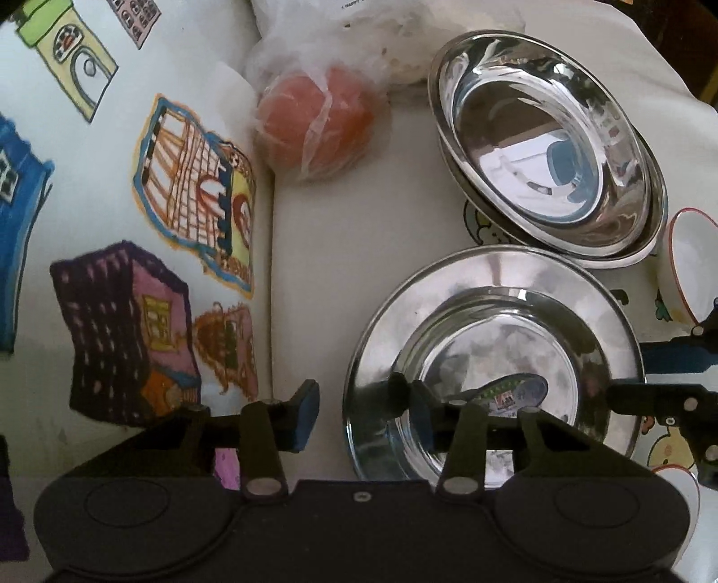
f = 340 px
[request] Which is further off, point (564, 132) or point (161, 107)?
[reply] point (564, 132)
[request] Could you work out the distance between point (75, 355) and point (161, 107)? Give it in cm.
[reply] 11.0 cm
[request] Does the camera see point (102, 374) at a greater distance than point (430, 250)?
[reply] no
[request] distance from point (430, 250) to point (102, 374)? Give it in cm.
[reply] 17.2 cm
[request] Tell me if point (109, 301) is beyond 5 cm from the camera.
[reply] yes
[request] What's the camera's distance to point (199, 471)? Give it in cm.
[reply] 6.0 cm
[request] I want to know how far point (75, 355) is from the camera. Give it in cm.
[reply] 6.3 cm
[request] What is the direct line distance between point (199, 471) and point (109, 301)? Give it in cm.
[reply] 5.9 cm
